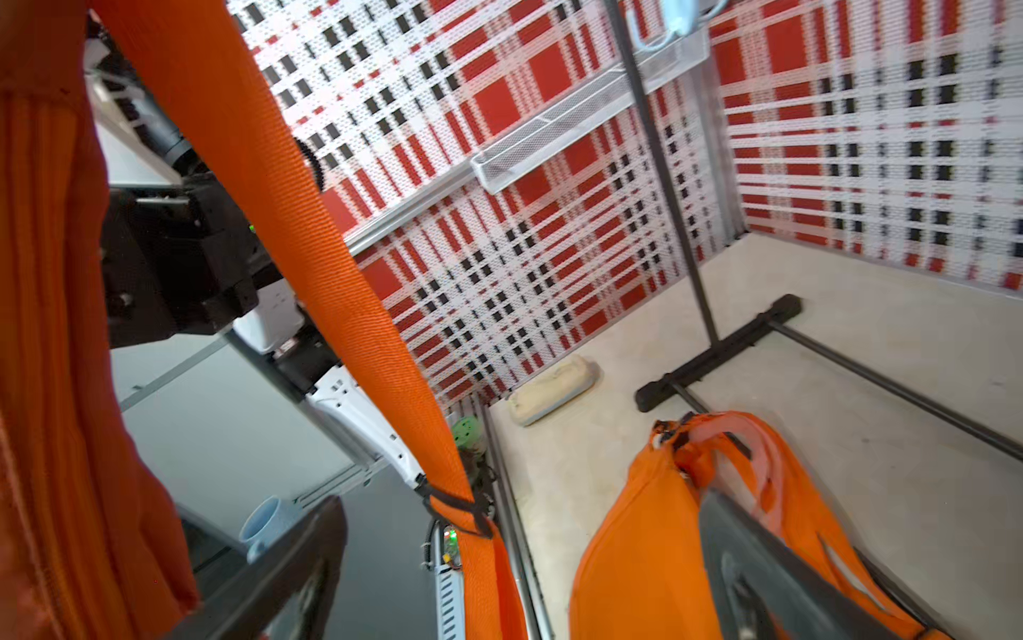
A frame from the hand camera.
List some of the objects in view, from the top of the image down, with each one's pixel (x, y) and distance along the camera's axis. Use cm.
1. black metal rack: [720, 351]; 58.9 cm
2. light blue mug: [273, 518]; 73.4 cm
3. orange fabric bag: [642, 574]; 33.7 cm

